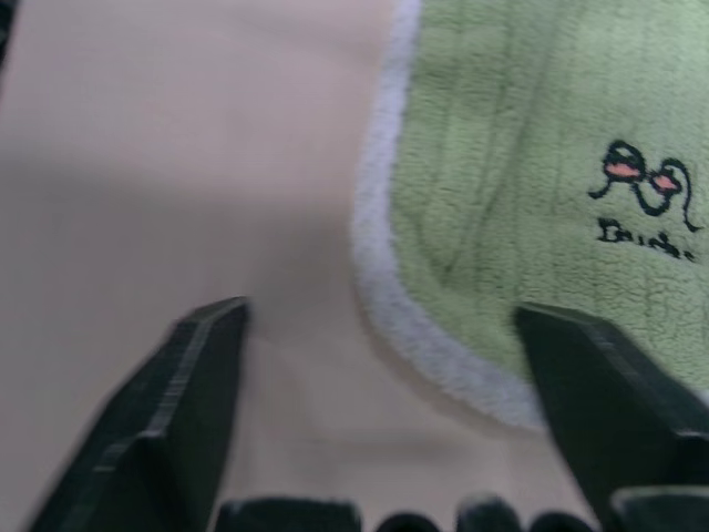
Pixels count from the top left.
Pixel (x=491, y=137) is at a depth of 11.2cm.
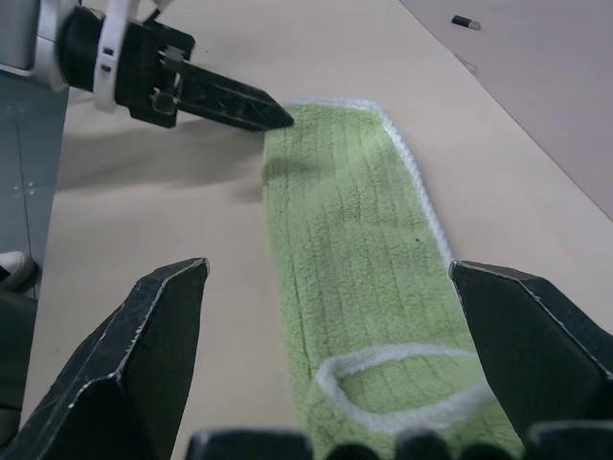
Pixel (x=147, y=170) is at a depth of 27.0cm.
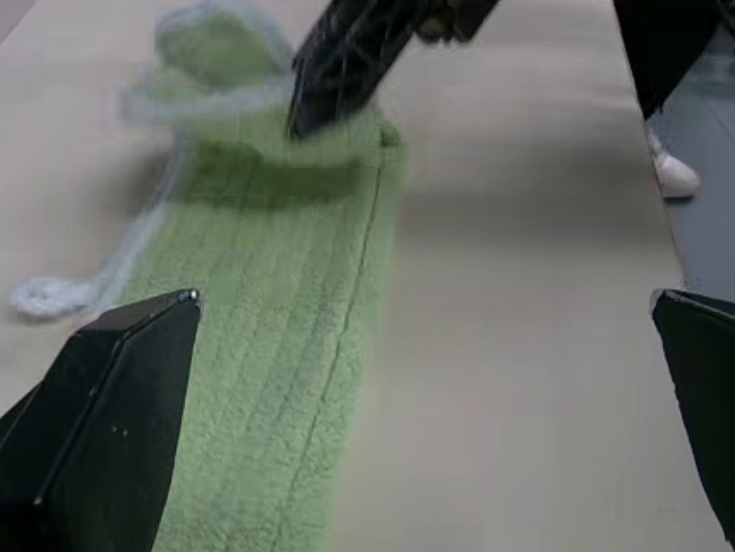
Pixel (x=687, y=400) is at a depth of 9.3cm.
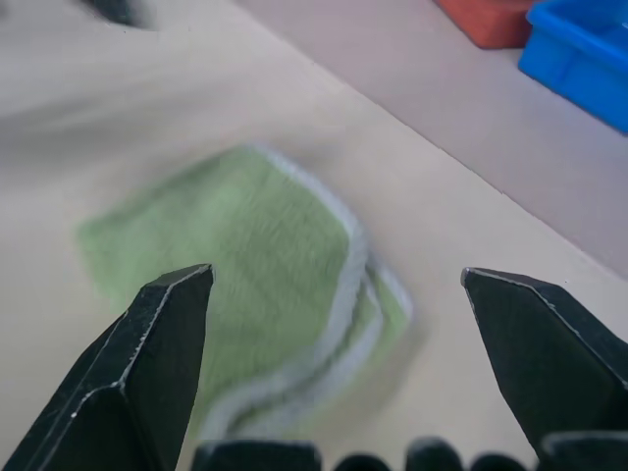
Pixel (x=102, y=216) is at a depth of 23.2cm.
